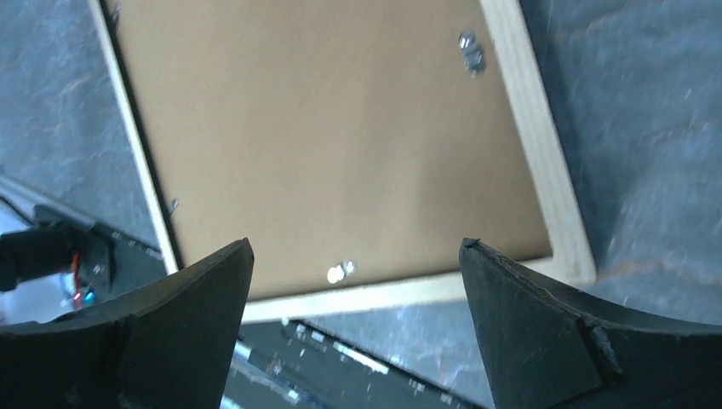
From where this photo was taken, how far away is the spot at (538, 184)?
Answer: 7.3 in
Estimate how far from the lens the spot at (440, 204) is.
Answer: 8.5 in
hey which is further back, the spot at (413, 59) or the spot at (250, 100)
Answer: The spot at (250, 100)
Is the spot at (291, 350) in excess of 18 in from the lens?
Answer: Nope
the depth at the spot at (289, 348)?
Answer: 11.9 in
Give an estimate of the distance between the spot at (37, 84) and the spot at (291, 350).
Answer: 18.9 in
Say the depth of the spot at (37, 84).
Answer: 18.4 in
